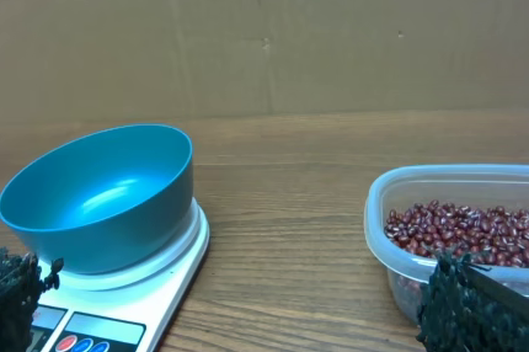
Query: Suppose a fan blew on the bowl @ (95, 202) from the side that faces the centre of the picture. Which way would it get pushed, left or right?
Result: left
Query: Using clock directions with 12 straight ahead, is the bowl @ (95, 202) nearer 3 o'clock or 9 o'clock for someone in front of the camera facing it?
Result: 3 o'clock
